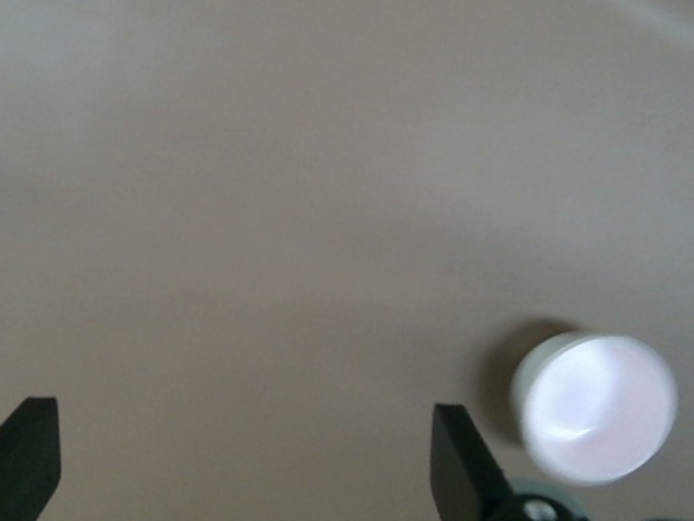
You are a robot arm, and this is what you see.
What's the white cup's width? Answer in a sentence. For the white cup, the width is 5.0 in.
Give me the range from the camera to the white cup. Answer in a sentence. Judging by eye, the white cup is 19.7 in from the camera.
